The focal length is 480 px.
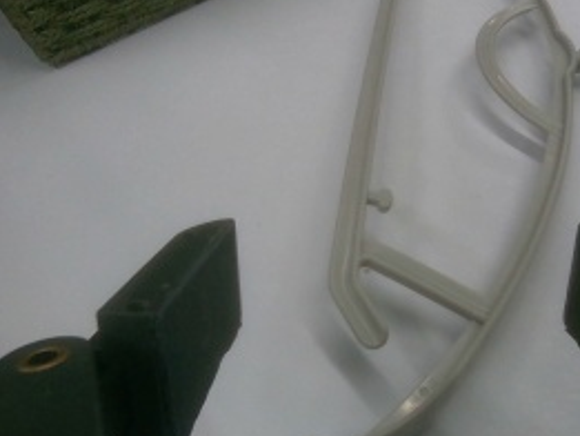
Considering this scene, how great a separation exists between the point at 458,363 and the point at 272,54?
226mm

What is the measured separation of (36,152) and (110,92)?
0.06 metres

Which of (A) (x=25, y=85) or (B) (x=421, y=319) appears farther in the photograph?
(A) (x=25, y=85)

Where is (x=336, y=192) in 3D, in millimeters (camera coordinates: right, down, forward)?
(23, -12, 229)

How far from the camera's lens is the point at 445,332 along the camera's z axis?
0.571 ft

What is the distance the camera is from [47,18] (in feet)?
1.07

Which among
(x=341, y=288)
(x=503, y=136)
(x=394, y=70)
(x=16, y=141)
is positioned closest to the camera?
(x=341, y=288)

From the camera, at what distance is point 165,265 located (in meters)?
0.08

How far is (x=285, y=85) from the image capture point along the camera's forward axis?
28.8 centimetres

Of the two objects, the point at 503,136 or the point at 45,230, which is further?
the point at 45,230

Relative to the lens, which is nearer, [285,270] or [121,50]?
[285,270]

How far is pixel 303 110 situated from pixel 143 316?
0.22 metres

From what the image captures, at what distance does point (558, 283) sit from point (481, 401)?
5.7 centimetres

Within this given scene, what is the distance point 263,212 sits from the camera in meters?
0.23

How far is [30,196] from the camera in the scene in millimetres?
269

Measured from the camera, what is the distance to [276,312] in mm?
195

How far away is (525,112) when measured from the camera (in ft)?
0.74

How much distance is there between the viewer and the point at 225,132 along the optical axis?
0.27 metres

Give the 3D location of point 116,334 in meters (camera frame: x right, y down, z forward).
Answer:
(-0.023, 0.016, 0.070)

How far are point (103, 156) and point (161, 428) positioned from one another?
0.753 feet

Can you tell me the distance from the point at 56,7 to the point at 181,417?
1.066 ft

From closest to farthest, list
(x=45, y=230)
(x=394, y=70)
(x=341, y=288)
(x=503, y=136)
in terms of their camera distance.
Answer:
(x=341, y=288), (x=503, y=136), (x=45, y=230), (x=394, y=70)

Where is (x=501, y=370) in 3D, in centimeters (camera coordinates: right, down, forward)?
(7.4, 5.4, 16.1)
